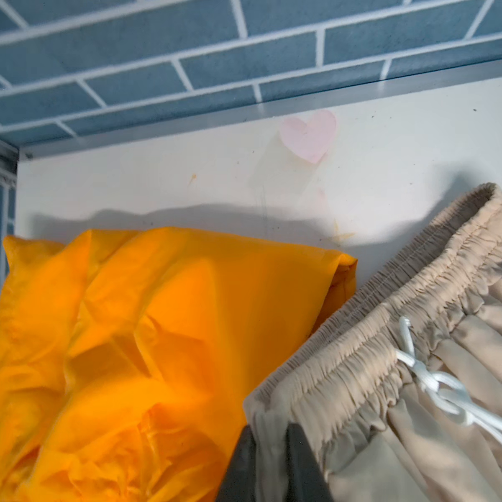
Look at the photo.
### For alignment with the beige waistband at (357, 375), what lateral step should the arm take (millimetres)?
It comes to 43 millimetres to the right.

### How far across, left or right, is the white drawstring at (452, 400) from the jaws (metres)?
0.108 metres to the right, approximately.

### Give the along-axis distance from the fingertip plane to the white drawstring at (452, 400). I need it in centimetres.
Something like 5.3 centimetres.

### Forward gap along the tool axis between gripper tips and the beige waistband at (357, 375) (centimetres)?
3.9 centimetres forward.

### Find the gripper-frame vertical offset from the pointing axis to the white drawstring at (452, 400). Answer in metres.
Move the gripper 0.049 metres down.

